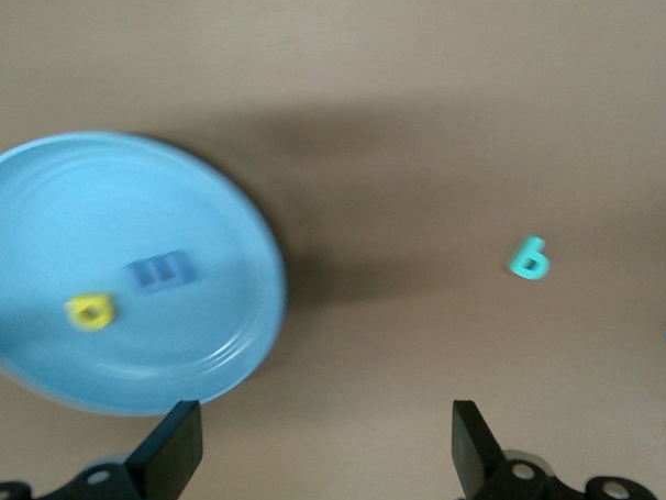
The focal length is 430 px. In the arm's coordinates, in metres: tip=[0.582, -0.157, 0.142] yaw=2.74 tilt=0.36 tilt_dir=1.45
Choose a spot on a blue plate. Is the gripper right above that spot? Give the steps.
Blue plate: at (121, 217)
Spot straight below the gripper: (316, 248)
Error right in the picture: about -0.123 m
Error up in the picture: about 0.033 m
Picture right, in the arm's axes = (cos(yaw), sin(yaw)) = (cos(2.74), sin(2.74)) = (-0.920, 0.391)
Picture up, in the arm's axes = (-sin(yaw), cos(yaw)) = (-0.391, -0.920)
Move = error right * picture right + error up * picture up = -0.123 * (-0.920, 0.391) + 0.033 * (-0.391, -0.920) = (0.100, -0.078) m
Target = tip + move = (0.582, -0.157) + (0.100, -0.078) = (0.682, -0.235) m
Length of the move = sqrt(0.100^2 + (-0.078)^2) = 0.127 m
Lined up (within 0.02 m)? 0.127 >= 0.02, so no
